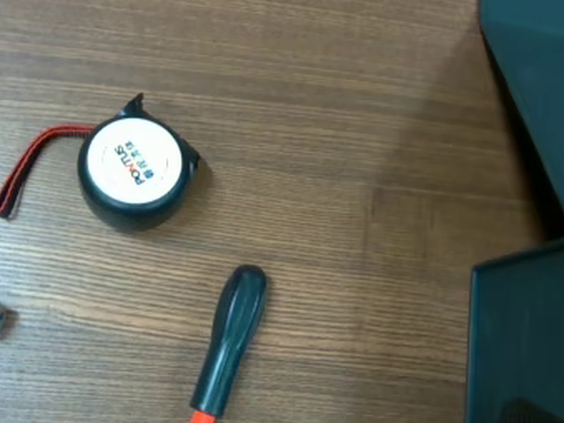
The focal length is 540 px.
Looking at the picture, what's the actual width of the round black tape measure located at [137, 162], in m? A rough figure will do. 0.05 meters.
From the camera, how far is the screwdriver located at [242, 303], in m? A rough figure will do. 0.27 meters.
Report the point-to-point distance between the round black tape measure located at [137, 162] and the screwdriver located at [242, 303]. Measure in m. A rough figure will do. 0.09 meters.
